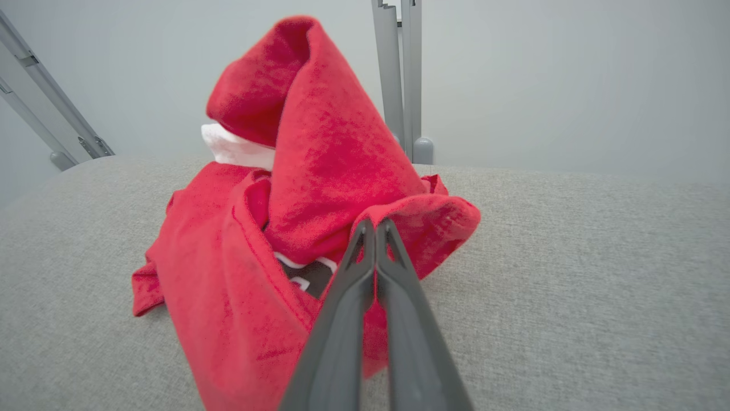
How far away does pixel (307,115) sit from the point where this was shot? roughly 11 centimeters
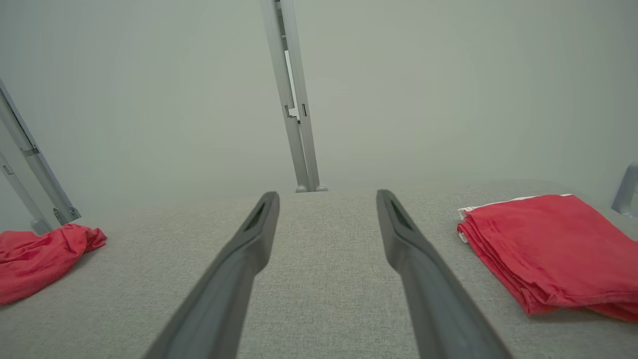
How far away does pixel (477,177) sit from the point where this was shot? roughly 72 centimeters
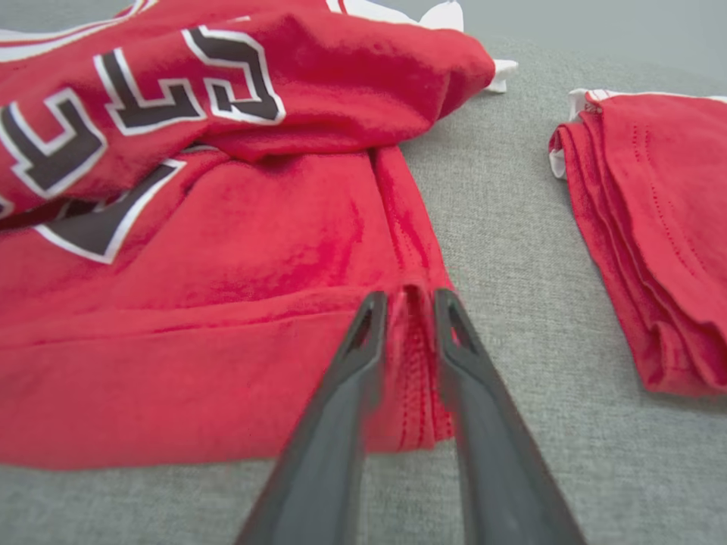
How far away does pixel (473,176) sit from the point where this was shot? roughly 17 centimeters
